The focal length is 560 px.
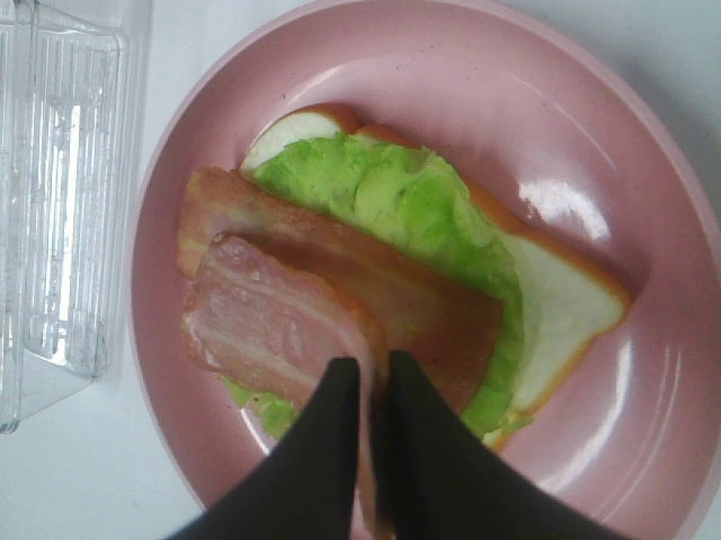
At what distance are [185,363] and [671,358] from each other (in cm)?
17.4

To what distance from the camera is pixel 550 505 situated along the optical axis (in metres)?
0.066

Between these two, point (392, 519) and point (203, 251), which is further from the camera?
point (203, 251)

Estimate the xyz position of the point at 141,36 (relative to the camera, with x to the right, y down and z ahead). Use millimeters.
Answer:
(-95, -92, 246)

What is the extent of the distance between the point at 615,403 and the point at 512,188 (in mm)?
71

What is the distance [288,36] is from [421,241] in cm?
7.9

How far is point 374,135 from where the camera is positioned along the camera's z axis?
0.175 m

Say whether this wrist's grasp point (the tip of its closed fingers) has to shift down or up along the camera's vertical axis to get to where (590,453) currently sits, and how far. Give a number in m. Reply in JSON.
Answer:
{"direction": "down", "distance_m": 0.031}

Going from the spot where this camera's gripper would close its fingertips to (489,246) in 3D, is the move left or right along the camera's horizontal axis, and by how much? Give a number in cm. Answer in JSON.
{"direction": "right", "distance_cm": 3.5}

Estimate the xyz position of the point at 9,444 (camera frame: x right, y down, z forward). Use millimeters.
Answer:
(-203, 113, 328)

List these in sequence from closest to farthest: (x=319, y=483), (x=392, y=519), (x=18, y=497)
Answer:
(x=319, y=483), (x=392, y=519), (x=18, y=497)

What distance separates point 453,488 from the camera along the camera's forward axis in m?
0.070

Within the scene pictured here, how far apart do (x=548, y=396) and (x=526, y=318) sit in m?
0.024

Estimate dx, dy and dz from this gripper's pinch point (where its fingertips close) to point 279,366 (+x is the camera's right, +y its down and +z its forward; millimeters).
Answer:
(-24, 3, 44)

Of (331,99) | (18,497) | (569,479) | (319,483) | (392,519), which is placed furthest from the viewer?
(18,497)

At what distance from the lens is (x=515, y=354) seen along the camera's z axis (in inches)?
6.22

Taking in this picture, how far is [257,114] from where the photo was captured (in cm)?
20.5

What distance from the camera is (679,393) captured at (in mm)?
148

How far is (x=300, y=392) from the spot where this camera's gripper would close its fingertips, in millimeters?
46

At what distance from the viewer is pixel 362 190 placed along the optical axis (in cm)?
17.4

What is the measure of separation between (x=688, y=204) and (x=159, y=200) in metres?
0.173

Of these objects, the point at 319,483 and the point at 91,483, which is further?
the point at 91,483

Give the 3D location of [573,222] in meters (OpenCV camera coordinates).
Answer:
(0.063, -0.008, 0.168)

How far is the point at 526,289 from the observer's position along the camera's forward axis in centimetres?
15.6

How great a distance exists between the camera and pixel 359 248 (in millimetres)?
174

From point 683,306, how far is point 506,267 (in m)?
0.045

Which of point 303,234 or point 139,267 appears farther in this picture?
point 139,267
